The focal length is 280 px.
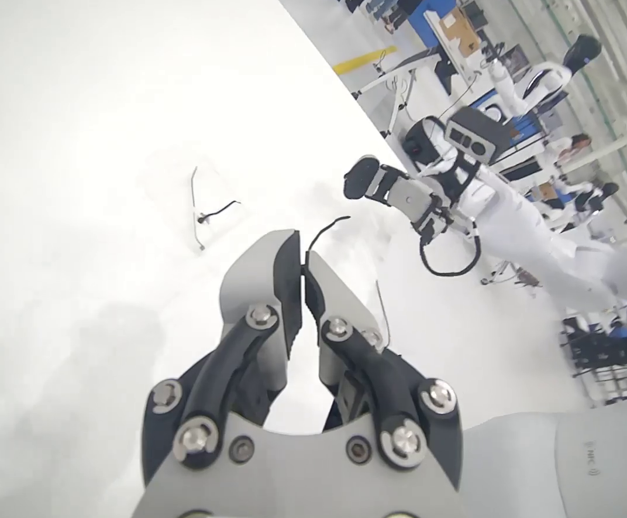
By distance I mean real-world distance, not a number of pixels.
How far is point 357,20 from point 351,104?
3.71 meters

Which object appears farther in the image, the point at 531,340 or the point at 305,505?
the point at 531,340

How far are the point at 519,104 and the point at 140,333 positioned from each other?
2626 millimetres

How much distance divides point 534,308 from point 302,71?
4.25m

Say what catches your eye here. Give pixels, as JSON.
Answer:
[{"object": "thin black zip tie", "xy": [324, 230]}]

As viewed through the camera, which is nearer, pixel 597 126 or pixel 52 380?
pixel 52 380

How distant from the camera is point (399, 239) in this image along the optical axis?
1991mm

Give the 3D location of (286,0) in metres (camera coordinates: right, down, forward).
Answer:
(-0.226, -2.194, 2.216)

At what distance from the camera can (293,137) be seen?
45.0cm

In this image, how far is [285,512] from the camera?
0.05 meters

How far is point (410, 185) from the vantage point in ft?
1.17

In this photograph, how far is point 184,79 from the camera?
334 millimetres

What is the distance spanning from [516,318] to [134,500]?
142.20 inches

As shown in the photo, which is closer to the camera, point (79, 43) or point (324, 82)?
point (79, 43)

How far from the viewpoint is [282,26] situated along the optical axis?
564 mm

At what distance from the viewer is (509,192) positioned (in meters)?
0.42

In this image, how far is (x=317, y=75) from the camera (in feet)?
1.93

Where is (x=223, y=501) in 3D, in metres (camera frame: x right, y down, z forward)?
(-0.017, 0.047, 0.052)
